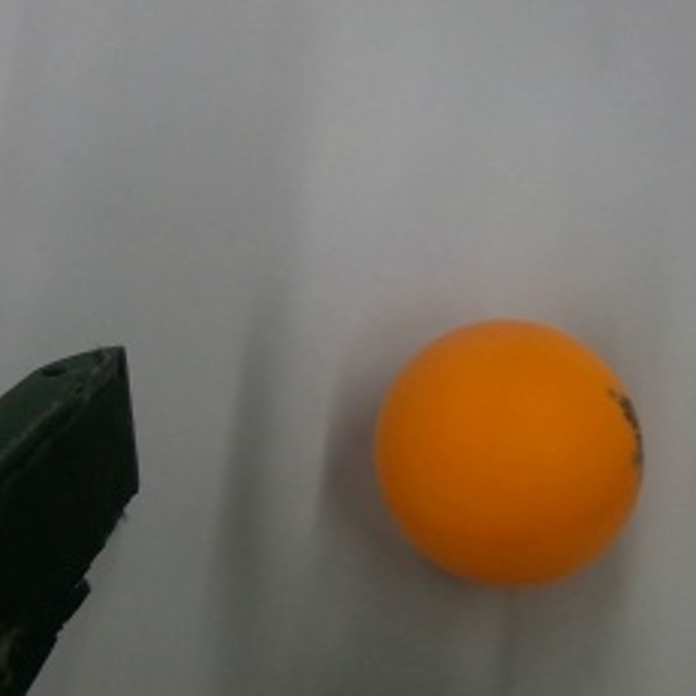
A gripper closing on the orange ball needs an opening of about 37 mm.
